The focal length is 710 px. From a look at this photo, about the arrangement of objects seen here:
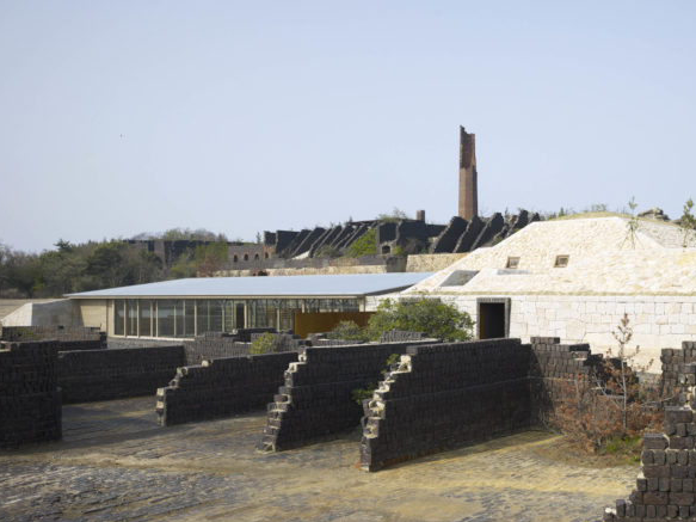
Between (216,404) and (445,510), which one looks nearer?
(445,510)

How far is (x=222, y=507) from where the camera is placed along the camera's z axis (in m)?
9.74

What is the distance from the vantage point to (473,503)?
31.5 feet

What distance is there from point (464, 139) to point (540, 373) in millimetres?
46305

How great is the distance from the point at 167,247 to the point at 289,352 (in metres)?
62.0

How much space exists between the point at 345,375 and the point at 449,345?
7.60 ft

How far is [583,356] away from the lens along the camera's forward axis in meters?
14.2

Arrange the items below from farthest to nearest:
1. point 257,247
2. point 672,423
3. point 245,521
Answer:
point 257,247 → point 245,521 → point 672,423

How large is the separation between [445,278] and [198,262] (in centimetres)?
4668

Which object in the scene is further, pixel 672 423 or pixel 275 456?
pixel 275 456

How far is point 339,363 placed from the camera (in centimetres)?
1407

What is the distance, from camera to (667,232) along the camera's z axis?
3328 centimetres

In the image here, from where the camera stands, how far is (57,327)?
93.0ft

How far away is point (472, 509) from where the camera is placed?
932cm

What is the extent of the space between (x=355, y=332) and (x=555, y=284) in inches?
289

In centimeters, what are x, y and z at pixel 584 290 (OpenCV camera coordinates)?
(757, 96, 2227)

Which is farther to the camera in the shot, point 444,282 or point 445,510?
point 444,282

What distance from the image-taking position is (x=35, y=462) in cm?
1293

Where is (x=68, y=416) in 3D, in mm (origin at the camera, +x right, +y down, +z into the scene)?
(-6715, 3737, 17811)

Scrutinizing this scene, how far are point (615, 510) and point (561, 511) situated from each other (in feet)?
5.15

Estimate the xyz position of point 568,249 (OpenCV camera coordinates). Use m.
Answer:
(10.40, -0.55, 32.71)

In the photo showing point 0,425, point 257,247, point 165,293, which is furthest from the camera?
point 257,247

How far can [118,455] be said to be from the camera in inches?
523
